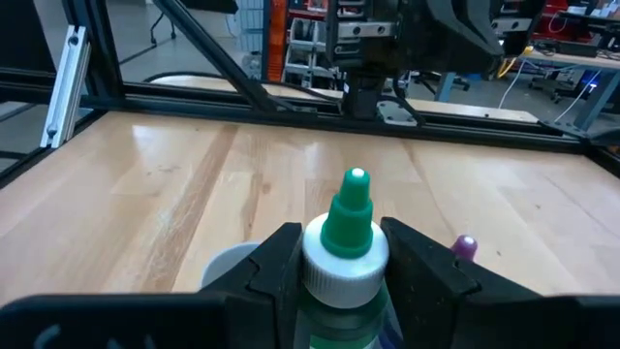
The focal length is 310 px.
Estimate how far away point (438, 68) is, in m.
0.233
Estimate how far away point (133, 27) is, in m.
3.824
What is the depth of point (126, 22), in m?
3.916
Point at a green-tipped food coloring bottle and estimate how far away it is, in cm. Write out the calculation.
Location: (347, 241)
Opposite edges: (304, 257), (387, 259)
Apparent span = √((387 − 304)² + (259 − 257)²) = 83 px
Real span ≈ 2.4 cm
Distance = focal length × real span / apparent span = 310 × 2.4 / 83 = 9.0 cm
